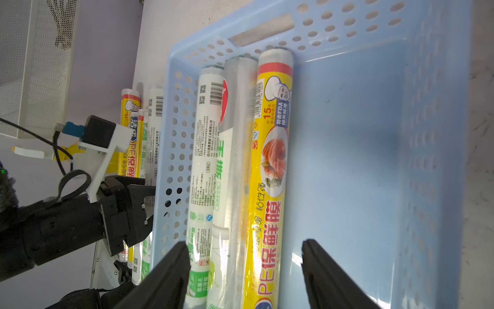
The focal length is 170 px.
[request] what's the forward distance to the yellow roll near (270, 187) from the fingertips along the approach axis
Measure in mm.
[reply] 81
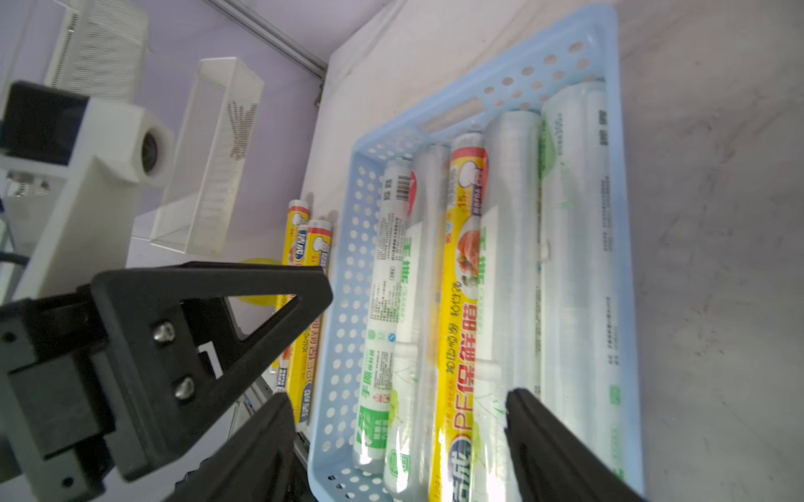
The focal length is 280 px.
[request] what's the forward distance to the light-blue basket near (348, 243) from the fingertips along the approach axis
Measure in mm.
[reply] 226
